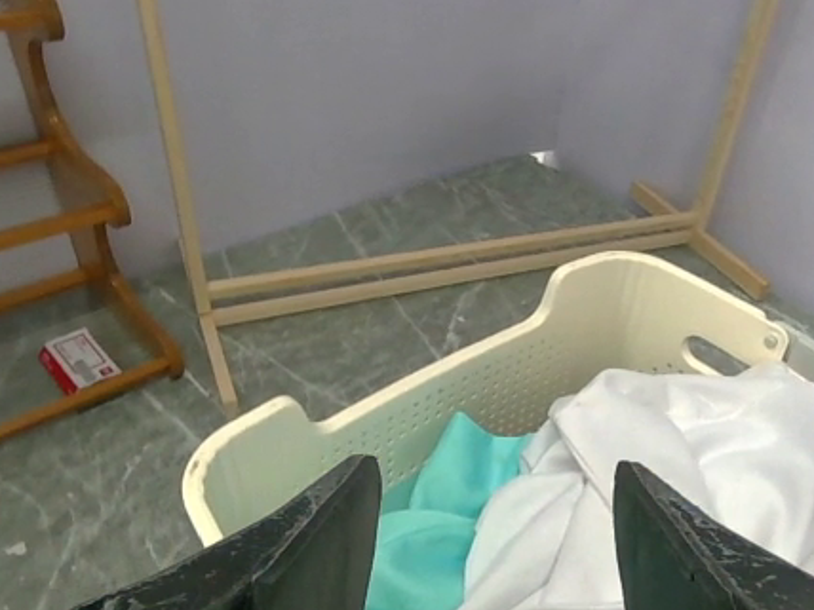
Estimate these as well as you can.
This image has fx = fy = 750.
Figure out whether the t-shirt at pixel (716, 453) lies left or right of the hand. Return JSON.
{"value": "right"}

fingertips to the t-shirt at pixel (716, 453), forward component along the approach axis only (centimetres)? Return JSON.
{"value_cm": 16.0}

